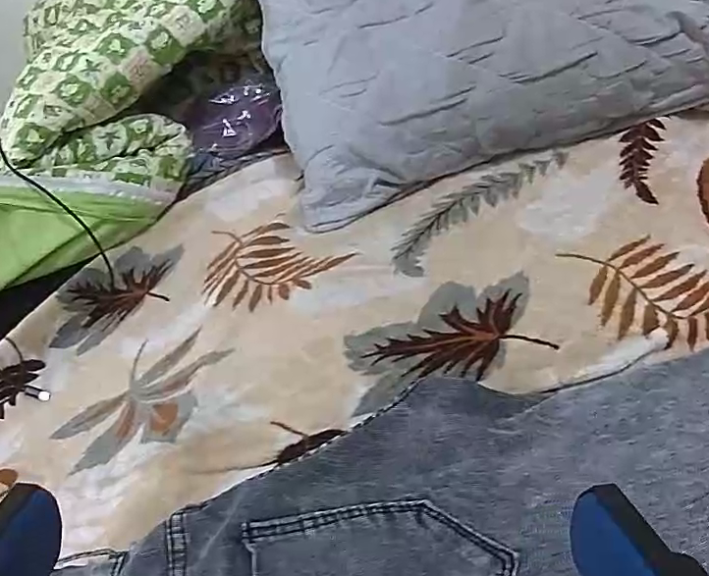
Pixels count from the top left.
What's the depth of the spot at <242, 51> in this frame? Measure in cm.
77.8 cm
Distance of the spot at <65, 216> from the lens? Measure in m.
0.601 m
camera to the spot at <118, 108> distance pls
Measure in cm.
67.8 cm
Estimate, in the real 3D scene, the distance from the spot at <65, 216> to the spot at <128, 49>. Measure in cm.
21.6 cm
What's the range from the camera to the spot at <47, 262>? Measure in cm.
60.7 cm
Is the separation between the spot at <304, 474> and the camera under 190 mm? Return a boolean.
false
